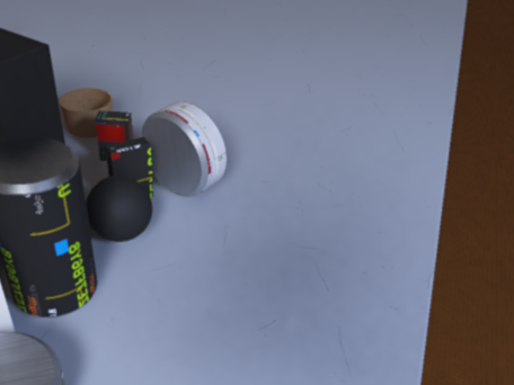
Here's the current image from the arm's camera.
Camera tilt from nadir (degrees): 55°
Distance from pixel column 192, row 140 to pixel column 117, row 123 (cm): 11cm
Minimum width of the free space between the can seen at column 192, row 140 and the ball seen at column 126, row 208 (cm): 5cm
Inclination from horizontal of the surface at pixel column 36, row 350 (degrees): 1°
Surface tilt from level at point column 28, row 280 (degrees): 90°
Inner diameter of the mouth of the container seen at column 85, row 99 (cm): 5cm
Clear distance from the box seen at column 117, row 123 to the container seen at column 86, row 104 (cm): 3cm
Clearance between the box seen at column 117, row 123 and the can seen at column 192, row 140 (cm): 3cm
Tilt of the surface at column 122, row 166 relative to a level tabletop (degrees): 90°
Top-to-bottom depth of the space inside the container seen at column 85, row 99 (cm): 3cm
